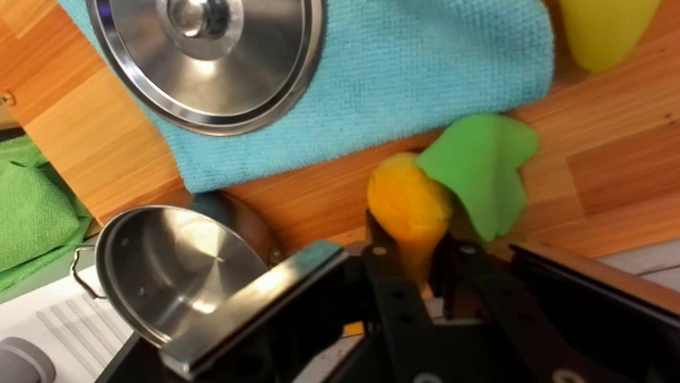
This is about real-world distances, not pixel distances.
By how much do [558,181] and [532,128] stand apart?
0.081ft

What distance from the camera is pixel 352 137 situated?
15.1 centimetres

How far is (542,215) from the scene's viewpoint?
156 mm

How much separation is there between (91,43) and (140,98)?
38 mm

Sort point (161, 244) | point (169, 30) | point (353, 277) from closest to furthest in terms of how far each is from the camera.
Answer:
point (353, 277) → point (169, 30) → point (161, 244)

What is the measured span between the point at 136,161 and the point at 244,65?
8.9cm

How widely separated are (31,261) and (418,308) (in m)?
0.40

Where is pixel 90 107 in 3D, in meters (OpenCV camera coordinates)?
(-0.125, -0.043, 0.193)

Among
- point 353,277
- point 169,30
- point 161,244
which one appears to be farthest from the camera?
point 161,244

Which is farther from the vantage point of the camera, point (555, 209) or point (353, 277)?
point (555, 209)

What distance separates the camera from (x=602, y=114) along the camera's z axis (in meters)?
0.14

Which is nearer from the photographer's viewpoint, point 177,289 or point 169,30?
point 169,30

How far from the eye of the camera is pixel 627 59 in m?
0.13

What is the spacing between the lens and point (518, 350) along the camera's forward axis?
0.245 feet

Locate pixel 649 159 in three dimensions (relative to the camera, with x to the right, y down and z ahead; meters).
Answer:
(0.109, -0.012, 0.138)

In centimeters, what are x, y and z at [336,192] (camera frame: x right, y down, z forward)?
(-0.2, 0.0, 17.3)

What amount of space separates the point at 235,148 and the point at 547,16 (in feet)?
0.40

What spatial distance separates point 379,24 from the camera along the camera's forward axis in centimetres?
13.4

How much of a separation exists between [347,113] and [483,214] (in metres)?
0.06

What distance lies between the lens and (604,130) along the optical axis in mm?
138

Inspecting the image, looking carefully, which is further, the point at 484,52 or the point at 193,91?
the point at 193,91

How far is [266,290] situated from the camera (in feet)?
0.34

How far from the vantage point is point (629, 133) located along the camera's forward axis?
13.6 cm
